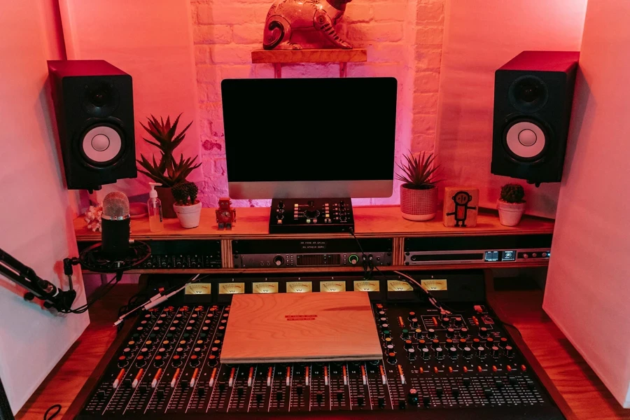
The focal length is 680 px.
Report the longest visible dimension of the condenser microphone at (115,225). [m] I'd guess 0.196 meters.
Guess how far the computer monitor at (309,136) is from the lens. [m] The computer monitor at (309,136) sits about 2.399 meters away.
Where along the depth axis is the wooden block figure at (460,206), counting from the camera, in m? 2.351 meters.
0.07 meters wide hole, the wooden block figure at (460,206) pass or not No.
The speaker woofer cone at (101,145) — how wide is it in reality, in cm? About 15.3 centimeters, judging by the image.
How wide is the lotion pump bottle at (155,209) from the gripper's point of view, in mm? Somewhere near 46 millimeters.
